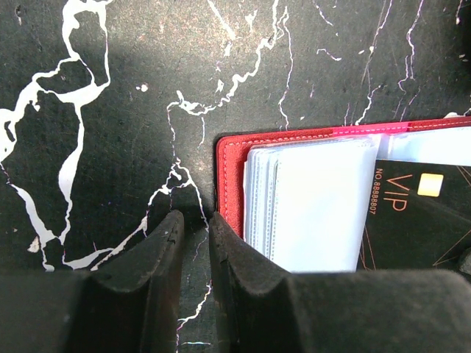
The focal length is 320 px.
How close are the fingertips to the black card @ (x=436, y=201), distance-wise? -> 112 millimeters
